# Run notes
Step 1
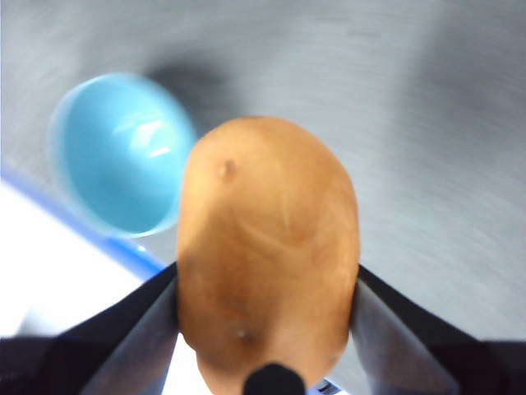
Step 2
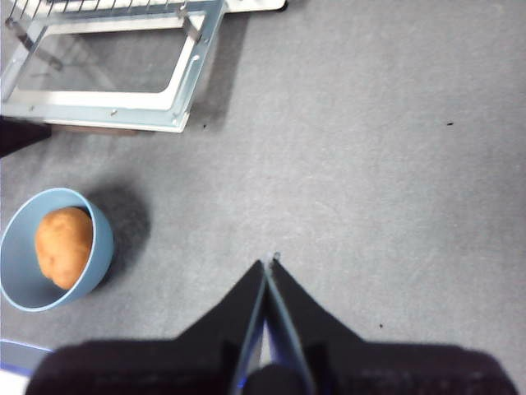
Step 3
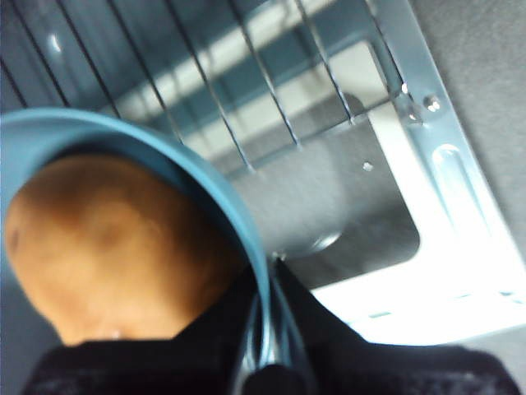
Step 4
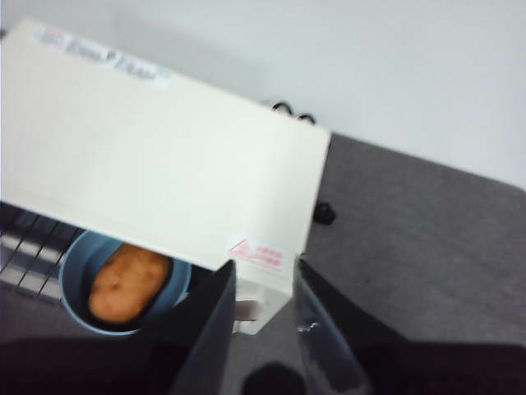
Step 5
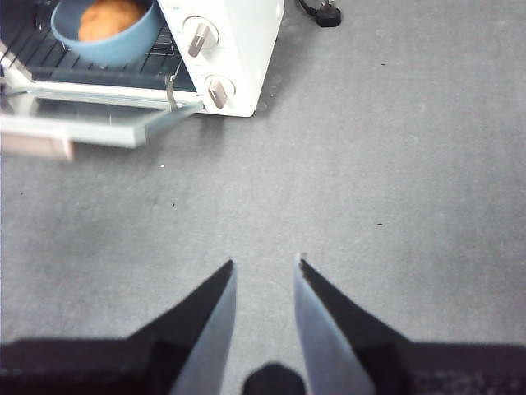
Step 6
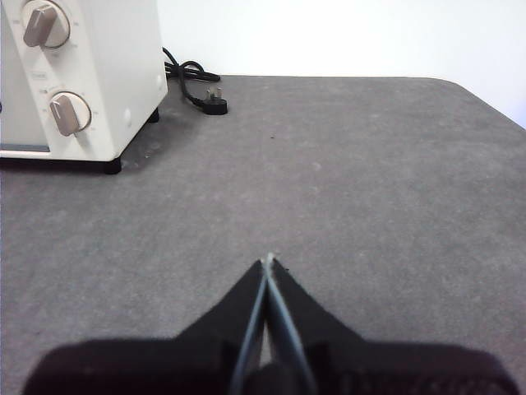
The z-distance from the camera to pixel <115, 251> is 11.9 in.
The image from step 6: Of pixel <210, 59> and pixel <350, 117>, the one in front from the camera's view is pixel <350, 117>.
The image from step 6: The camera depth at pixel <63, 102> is 12.7 in.
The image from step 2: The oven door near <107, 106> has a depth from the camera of 15.1 in.
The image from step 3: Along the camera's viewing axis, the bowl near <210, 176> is 4.3 in out.
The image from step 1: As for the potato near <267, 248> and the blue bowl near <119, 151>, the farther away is the blue bowl.
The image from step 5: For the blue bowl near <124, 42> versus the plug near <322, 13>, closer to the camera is the blue bowl.
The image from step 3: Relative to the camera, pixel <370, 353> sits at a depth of 2.2 in.
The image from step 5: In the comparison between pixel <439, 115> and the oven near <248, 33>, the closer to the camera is the oven near <248, 33>.
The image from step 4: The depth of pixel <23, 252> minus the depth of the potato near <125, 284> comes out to 4.5 in.
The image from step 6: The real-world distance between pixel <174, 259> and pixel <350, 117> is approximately 14.6 in.
